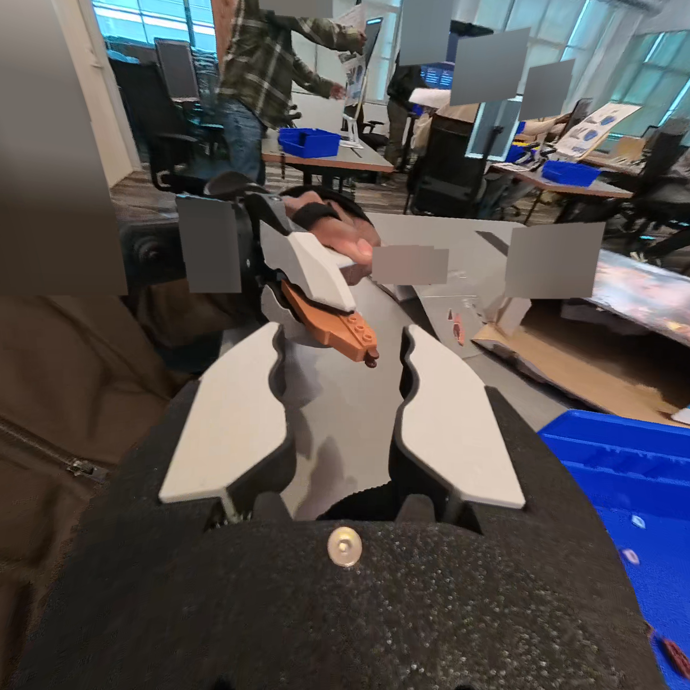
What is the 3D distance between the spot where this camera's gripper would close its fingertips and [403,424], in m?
0.075

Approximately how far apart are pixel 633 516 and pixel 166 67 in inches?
118.70

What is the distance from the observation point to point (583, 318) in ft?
1.531

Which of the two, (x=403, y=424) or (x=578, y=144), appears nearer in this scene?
(x=403, y=424)

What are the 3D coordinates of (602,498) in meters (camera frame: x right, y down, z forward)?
(0.215, 0.129, 0.242)

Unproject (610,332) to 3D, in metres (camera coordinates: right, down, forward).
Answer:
(0.416, -0.019, 0.454)

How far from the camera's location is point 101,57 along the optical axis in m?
2.762

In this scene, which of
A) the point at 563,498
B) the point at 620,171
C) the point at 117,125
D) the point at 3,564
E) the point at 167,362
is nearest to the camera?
the point at 563,498

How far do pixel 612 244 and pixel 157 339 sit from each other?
170.09 inches

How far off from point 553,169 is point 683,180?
179.3 cm

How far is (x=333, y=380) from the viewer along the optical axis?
323mm

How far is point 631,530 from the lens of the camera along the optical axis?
0.782 ft

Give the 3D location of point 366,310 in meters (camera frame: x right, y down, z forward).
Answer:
(0.031, -0.051, 0.429)

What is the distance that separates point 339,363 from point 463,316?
0.677 ft

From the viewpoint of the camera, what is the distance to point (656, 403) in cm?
34.8

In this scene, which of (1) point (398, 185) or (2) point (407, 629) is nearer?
(2) point (407, 629)

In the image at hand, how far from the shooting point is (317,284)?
147 millimetres

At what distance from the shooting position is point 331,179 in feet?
5.753

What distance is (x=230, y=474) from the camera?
65mm

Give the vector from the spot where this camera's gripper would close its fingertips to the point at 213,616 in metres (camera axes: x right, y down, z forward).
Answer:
(-0.019, 0.048, -0.103)

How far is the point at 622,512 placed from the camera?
24.9 centimetres

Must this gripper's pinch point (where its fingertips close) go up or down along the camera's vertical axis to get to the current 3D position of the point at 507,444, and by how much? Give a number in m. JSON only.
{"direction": "down", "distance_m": 0.034}

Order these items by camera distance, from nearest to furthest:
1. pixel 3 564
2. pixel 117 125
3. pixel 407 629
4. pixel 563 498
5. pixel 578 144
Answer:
pixel 407 629 < pixel 563 498 < pixel 3 564 < pixel 578 144 < pixel 117 125

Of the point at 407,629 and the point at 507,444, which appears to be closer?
the point at 407,629

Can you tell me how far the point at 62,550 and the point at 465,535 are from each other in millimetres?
249

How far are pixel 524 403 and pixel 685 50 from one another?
795.6cm

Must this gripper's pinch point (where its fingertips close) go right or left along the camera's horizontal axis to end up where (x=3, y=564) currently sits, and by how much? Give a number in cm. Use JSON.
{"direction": "left", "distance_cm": 17.3}
